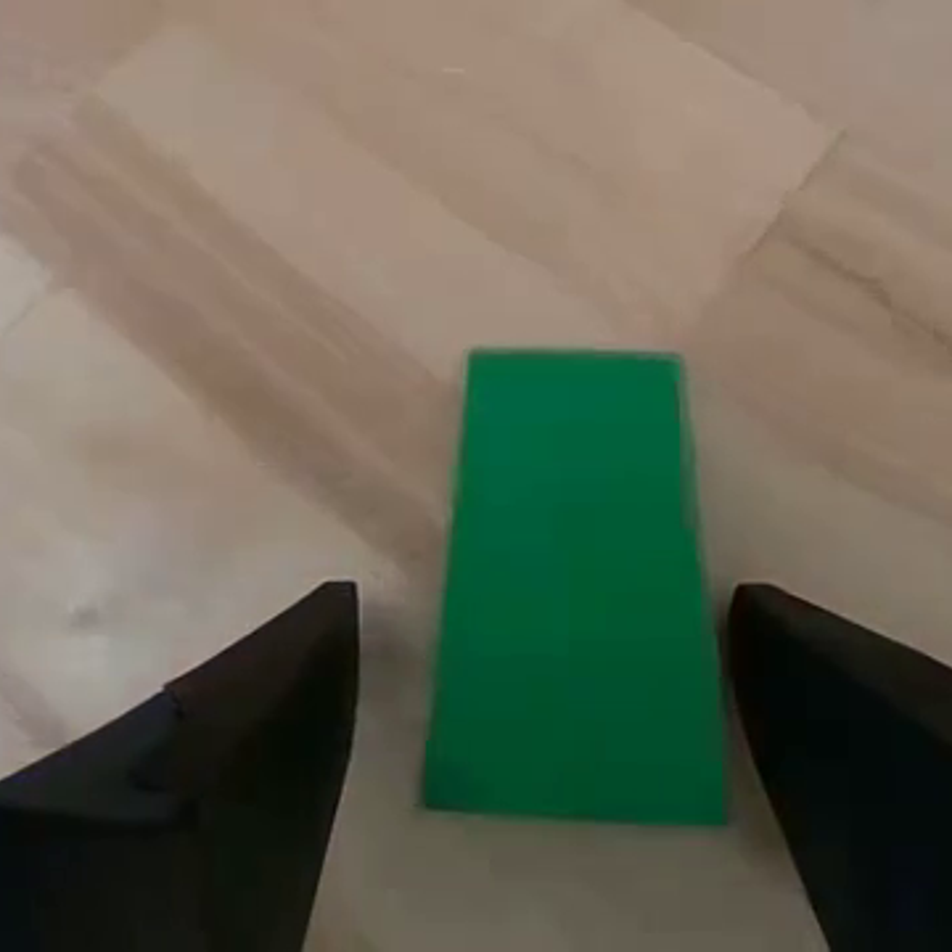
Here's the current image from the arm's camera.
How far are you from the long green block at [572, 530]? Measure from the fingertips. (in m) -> about 0.015 m
